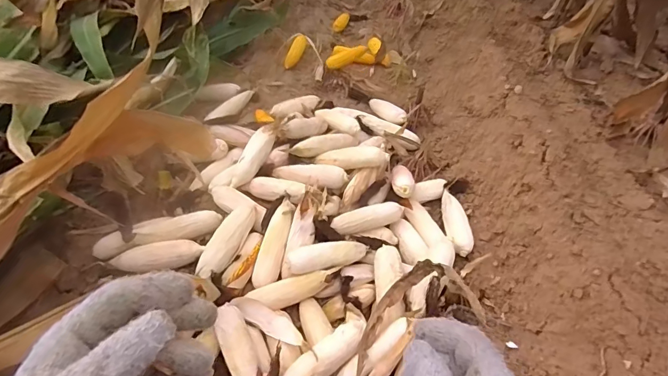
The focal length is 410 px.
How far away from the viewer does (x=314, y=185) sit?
0.992m

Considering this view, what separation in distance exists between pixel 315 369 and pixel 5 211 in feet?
1.857

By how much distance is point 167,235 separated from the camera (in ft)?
3.057

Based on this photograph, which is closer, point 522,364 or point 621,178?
point 522,364

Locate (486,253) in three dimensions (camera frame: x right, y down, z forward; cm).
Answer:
(36.1, 15.5, 96.9)

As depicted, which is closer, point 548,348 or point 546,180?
point 548,348

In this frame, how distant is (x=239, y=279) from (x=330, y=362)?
27.2cm

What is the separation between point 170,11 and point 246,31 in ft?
1.208

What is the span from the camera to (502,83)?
1383 mm

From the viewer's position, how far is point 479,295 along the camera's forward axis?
2.911ft

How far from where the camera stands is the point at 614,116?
1.299 meters

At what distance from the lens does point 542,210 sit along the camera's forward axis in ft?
3.247

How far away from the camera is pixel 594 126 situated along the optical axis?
1.357 m

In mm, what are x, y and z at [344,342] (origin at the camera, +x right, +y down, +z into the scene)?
(19, 286, 754)

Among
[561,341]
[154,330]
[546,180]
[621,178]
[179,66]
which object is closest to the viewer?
[154,330]

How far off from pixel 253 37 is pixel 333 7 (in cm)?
56.4

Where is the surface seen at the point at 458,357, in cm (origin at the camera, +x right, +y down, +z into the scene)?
(9.8, 13.2, 31.9)

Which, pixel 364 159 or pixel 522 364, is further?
pixel 364 159

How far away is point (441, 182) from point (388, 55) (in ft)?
2.430

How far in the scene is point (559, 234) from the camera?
94.8cm

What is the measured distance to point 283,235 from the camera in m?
0.943

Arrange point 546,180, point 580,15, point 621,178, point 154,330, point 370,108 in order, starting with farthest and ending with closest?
point 580,15, point 370,108, point 621,178, point 546,180, point 154,330

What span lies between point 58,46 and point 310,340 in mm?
1096
